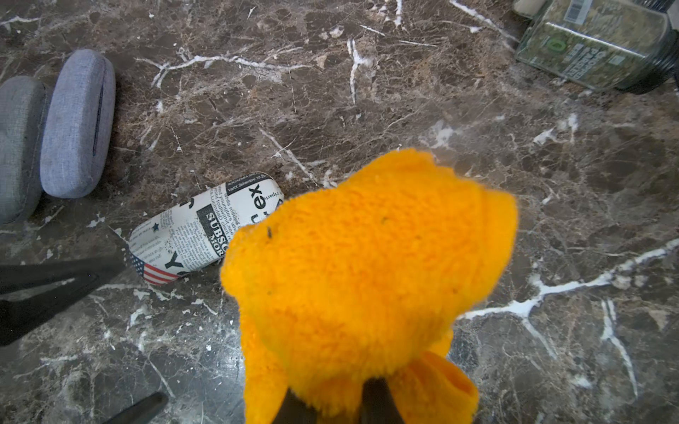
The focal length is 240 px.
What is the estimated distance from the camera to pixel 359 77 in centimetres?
25.6

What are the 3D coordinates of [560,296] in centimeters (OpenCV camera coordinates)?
(19.3, 7.0, 20.6)

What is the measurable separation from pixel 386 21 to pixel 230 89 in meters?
0.189

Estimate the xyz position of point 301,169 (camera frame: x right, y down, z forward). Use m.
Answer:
(-0.039, -0.040, 0.251)

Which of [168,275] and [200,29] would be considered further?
[200,29]

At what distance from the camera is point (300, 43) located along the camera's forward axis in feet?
0.888

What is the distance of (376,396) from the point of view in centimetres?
6.2

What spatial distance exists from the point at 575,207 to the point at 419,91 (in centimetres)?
17.4

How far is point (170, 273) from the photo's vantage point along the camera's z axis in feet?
0.737

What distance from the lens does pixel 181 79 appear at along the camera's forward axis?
28.5cm

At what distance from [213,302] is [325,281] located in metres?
0.232

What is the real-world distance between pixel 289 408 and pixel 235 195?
0.611 feet

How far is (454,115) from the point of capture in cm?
23.8

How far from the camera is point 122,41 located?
0.997ft

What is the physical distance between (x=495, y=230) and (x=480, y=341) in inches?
7.46

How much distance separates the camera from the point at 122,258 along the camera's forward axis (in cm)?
26.5

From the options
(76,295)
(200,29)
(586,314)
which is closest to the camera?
(76,295)

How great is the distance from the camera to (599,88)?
21.7 centimetres

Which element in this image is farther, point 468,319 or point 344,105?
point 344,105

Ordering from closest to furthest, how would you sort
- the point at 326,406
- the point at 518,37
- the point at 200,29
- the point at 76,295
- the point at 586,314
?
the point at 326,406, the point at 76,295, the point at 586,314, the point at 518,37, the point at 200,29

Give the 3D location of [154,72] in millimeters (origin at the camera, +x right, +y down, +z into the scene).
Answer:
(-225, -158, 291)

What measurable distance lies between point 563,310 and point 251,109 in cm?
35.3

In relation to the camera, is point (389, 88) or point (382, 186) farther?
point (389, 88)
